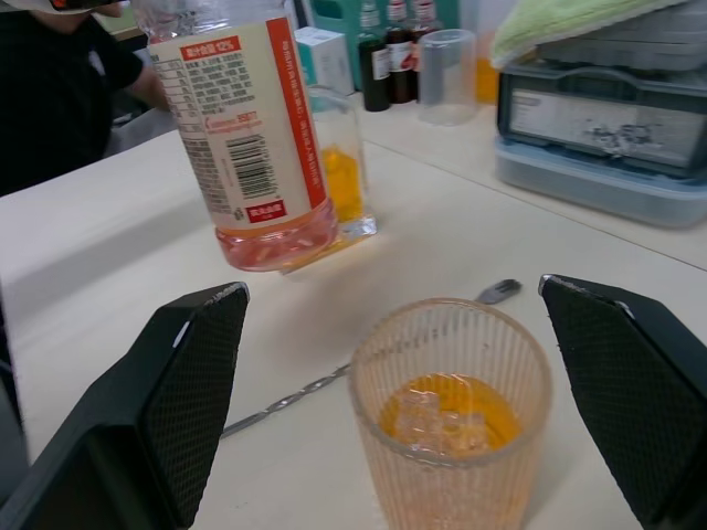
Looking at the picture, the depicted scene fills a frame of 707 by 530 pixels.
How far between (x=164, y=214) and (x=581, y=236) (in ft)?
1.268

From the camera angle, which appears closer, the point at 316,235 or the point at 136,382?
the point at 136,382

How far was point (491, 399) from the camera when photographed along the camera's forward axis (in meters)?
0.175

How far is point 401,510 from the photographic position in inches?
6.45

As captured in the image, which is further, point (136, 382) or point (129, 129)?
point (129, 129)

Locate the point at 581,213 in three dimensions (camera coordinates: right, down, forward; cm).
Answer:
(18.7, -3.7, 35.3)

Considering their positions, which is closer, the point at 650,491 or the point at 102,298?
the point at 650,491

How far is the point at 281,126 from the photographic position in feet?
0.668

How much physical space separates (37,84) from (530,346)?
1.018 metres

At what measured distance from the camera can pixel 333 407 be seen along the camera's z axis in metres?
0.246

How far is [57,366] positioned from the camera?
0.299 metres

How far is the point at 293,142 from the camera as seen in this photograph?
0.692ft

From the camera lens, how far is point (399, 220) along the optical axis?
38.2cm

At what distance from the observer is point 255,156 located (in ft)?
0.674

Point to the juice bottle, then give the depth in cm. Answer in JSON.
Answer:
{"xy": [246, 131], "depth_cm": 19.8}

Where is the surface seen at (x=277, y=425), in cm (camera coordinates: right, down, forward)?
(-4.2, 9.3, 24.1)

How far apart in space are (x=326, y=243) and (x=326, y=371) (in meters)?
0.080

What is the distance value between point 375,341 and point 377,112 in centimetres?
47.1
